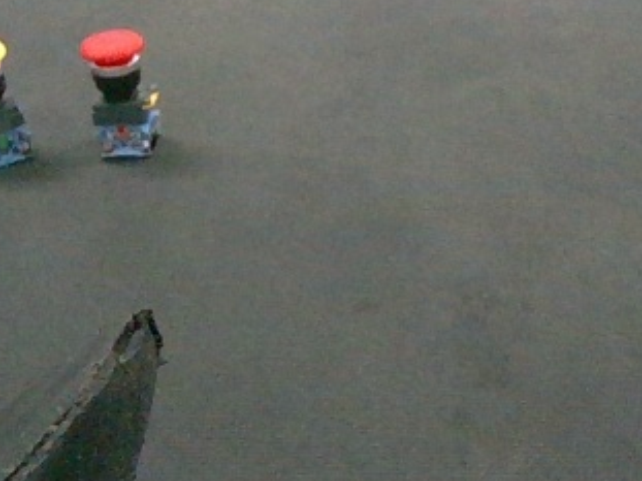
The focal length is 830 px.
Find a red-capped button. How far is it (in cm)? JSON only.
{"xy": [114, 48], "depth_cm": 50.5}
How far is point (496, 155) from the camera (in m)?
0.553
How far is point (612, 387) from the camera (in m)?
0.379
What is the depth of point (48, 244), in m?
0.464
